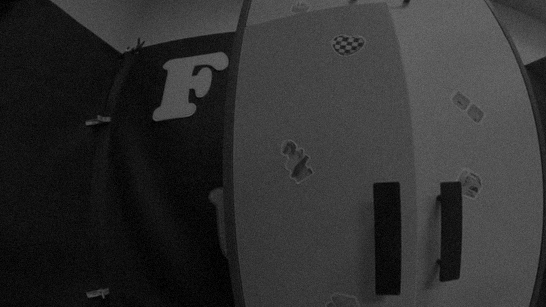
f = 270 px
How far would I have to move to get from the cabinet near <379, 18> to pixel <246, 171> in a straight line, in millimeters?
342 millimeters
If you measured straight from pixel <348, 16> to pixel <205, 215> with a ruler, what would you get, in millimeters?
803 millimeters
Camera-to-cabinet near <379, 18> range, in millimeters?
348 millimeters
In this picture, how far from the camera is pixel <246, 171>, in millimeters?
389 millimeters
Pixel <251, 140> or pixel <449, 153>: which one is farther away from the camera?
pixel <251, 140>
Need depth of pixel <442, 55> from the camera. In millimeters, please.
336 millimeters
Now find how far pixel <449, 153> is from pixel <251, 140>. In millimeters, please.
282 millimeters
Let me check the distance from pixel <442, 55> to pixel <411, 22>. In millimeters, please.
94 millimeters
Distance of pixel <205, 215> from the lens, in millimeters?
894 millimeters
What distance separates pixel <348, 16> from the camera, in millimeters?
371 millimeters
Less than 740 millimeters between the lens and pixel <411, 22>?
yep
